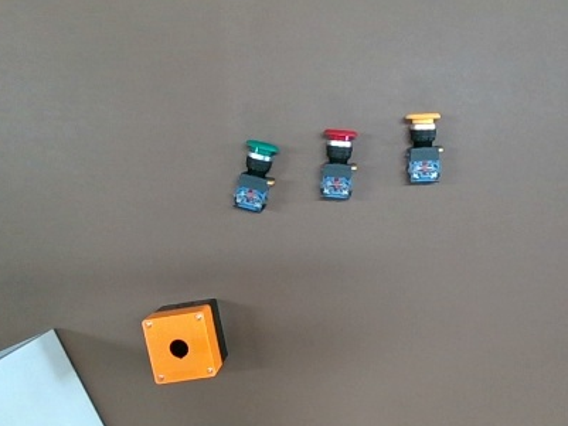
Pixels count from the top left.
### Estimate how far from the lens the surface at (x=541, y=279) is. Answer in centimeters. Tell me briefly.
In this image, the depth of the surface at (x=541, y=279) is roughly 63.2 centimeters.

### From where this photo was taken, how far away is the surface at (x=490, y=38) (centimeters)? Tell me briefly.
Measured from the camera, the surface at (x=490, y=38) is 61.3 centimeters away.

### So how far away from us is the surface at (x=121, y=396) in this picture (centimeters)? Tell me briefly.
The camera is separated from the surface at (x=121, y=396) by 71.5 centimeters.

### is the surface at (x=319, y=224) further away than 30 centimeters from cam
Yes

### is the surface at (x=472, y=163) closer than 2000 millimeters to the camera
Yes

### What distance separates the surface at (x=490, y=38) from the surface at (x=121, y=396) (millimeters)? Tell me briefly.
distance from the surface at (x=490, y=38) to the surface at (x=121, y=396) is roughly 630 millimeters

